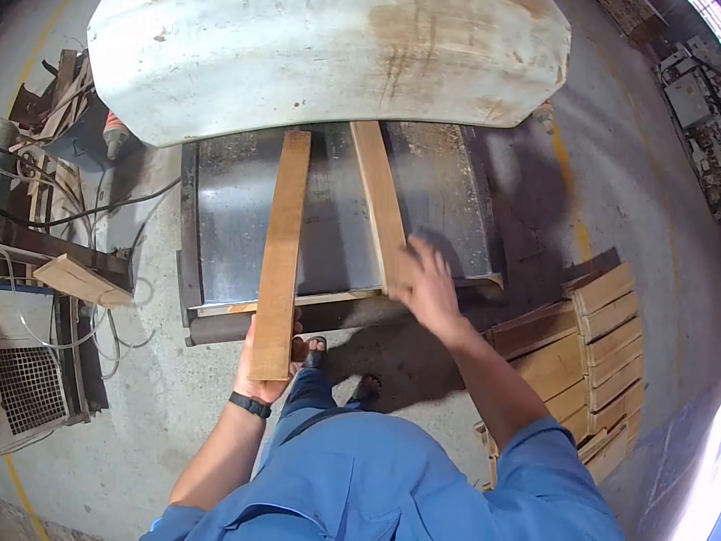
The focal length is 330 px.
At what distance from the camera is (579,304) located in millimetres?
1285

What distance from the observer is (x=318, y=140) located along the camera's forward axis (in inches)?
26.34

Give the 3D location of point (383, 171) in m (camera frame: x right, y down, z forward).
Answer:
(0.047, -0.195, 0.618)

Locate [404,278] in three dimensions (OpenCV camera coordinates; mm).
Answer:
(79, 14, 571)

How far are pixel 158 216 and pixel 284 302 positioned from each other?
1347mm

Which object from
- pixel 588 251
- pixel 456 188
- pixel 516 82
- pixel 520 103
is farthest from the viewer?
pixel 588 251

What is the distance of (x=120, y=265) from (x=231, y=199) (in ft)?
3.735

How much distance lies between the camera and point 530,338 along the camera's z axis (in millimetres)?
1215

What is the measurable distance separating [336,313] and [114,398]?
1529mm

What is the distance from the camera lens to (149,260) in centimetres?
138.2

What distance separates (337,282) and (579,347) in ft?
4.313

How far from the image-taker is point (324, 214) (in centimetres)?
64.4

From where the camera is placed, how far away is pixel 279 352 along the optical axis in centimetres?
40.9

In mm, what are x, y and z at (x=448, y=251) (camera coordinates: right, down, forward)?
(187, -42, 673)

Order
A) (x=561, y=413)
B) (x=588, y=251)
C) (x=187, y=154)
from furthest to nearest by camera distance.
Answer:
(x=588, y=251) > (x=561, y=413) > (x=187, y=154)

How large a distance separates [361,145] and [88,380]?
5.412 ft

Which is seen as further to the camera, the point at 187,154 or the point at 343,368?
the point at 343,368

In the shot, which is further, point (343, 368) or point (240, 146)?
point (343, 368)

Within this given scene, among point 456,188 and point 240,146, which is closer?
point 240,146

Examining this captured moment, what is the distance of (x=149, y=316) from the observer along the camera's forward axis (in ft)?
4.349

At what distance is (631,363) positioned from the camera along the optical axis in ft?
4.059

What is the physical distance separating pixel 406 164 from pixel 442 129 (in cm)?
15.4

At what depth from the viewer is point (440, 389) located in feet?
4.823
